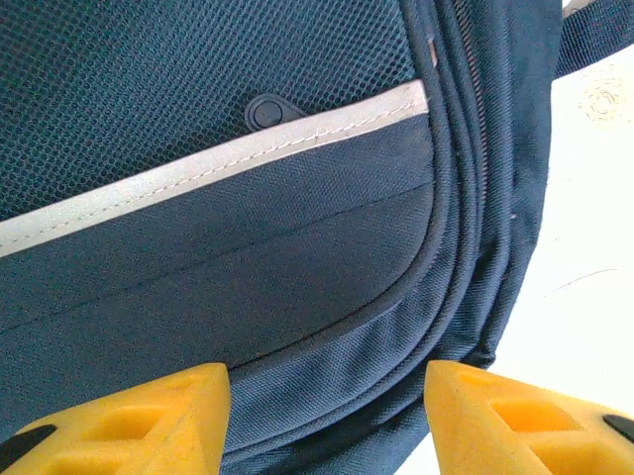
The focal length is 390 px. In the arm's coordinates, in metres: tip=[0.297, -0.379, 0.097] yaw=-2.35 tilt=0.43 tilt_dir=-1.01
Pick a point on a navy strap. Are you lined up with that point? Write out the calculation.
Navy strap: pixel (599, 30)
Where the gripper would land: (317, 343)
Offset right in the image ~ 0.130 m
Offset up in the image ~ 0.122 m
Image right, in the arm's axes = (cos(yaw), sin(yaw)) = (cos(-2.35), sin(-2.35)) = (-0.703, -0.711)
Image up, in the arm's axes = (-sin(yaw), cos(yaw)) = (0.711, -0.703)
Move = offset right * image right + offset up * image up = 0.130 * (-0.703, -0.711) + 0.122 * (0.711, -0.703) = (-0.005, -0.178) m
Goal = tip + move = (0.297, -0.379) + (-0.005, -0.178) = (0.292, -0.557) m
Distance to move = sqrt((-0.005)**2 + (-0.178)**2) = 0.178 m
Lined up (within 0.02 m)? 0.178 >= 0.02, so no
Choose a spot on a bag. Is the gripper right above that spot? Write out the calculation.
Bag: pixel (327, 251)
Where the gripper would land: (317, 343)
Offset right in the image ~ 0.003 m
Offset up in the image ~ 0.030 m
Image right, in the arm's axes = (cos(yaw), sin(yaw)) = (cos(-2.35), sin(-2.35)) = (-0.703, -0.711)
Image up, in the arm's axes = (-sin(yaw), cos(yaw)) = (0.711, -0.703)
Move = offset right * image right + offset up * image up = 0.003 * (-0.703, -0.711) + 0.030 * (0.711, -0.703) = (0.019, -0.023) m
Goal = tip + move = (0.297, -0.379) + (0.019, -0.023) = (0.316, -0.402) m
Distance to move = sqrt(0.019**2 + (-0.023)**2) = 0.030 m
Lined up (within 0.02 m)? 0.030 >= 0.02, so no
